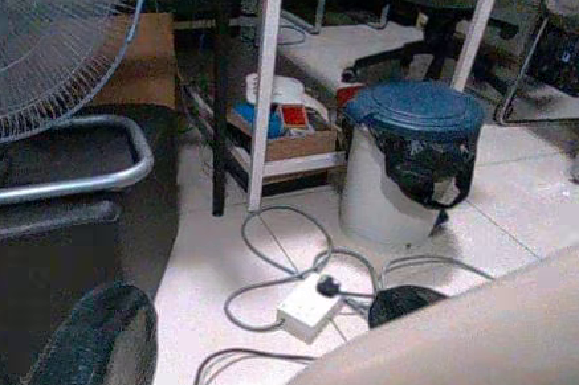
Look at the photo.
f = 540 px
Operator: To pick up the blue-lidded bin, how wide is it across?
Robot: ~9 inches
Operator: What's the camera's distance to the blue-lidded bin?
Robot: ~39 inches
